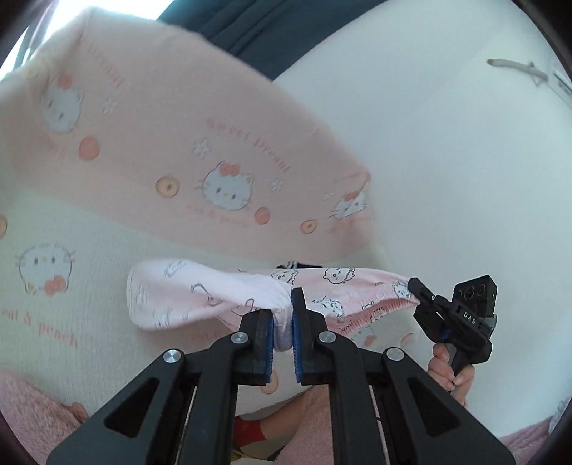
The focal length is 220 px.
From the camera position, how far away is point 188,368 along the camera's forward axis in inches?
2.46

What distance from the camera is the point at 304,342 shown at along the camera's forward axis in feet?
0.252

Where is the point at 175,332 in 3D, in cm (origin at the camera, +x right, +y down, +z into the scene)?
(-18.1, 15.8, 31.2)

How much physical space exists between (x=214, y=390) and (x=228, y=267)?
0.466 meters

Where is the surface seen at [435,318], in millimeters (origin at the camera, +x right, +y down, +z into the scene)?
(183, 96, 202)

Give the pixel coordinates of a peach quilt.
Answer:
(179,143)

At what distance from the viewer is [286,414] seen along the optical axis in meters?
0.341

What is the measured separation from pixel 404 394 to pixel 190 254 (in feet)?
1.538

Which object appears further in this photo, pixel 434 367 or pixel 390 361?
pixel 434 367

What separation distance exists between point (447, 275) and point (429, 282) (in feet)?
0.208

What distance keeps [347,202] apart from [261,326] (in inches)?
29.58

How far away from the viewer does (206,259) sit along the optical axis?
1.552 feet

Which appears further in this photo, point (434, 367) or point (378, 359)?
point (434, 367)

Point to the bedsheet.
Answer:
[82,286]

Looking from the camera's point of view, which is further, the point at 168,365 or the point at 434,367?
the point at 434,367

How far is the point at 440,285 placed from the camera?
55.2 centimetres

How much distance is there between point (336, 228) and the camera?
80.8 centimetres

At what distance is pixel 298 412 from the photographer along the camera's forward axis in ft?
1.115

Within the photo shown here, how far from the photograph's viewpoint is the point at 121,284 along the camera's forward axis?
0.993 feet
